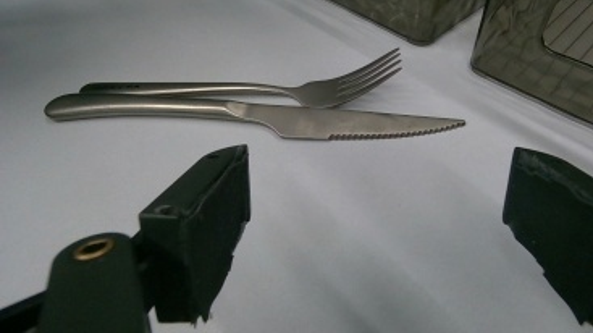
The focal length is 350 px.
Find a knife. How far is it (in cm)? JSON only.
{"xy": [296, 122], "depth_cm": 18.9}
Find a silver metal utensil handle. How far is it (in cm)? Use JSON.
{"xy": [81, 105], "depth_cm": 19.8}
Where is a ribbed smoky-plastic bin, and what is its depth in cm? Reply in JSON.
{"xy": [580, 39], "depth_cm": 22.8}
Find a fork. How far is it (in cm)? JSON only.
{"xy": [323, 94], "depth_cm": 19.8}
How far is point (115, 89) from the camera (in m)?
0.210
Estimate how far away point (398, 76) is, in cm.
21.0
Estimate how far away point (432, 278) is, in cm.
13.2
